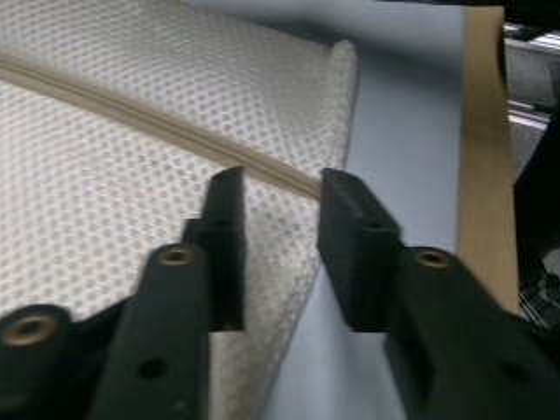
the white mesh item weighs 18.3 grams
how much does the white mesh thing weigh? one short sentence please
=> the white mesh item weighs 18.3 grams.
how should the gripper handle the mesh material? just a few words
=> pinch the edge gently, don't snag it
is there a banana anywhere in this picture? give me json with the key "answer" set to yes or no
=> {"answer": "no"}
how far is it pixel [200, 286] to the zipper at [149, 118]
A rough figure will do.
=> 9 cm
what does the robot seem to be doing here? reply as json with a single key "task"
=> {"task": "reaching for the edge of a white mesh fabric item, maybe to grip it or work its zipper"}
